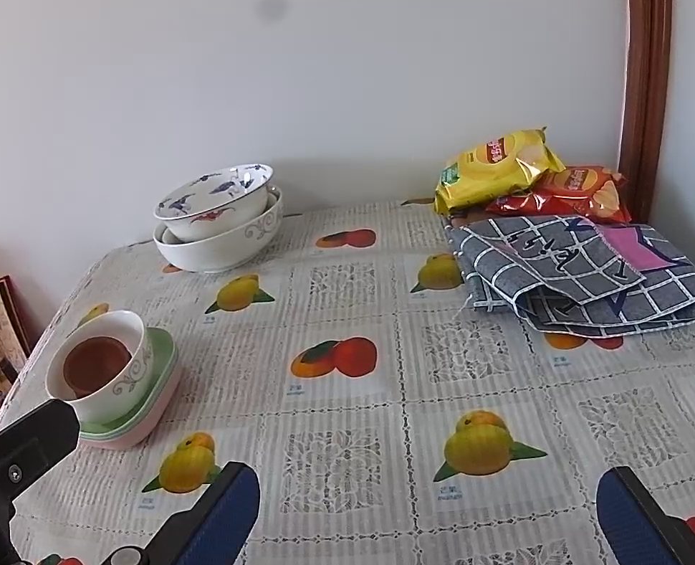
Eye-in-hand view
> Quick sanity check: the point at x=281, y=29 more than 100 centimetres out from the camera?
no
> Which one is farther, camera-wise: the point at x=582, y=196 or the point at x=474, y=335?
the point at x=582, y=196
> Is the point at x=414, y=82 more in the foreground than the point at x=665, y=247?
no
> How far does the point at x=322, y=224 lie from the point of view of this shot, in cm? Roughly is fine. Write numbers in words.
sixty-seven centimetres
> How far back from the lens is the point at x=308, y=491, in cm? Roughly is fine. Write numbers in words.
thirty centimetres
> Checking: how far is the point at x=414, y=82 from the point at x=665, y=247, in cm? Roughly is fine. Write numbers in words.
forty-three centimetres
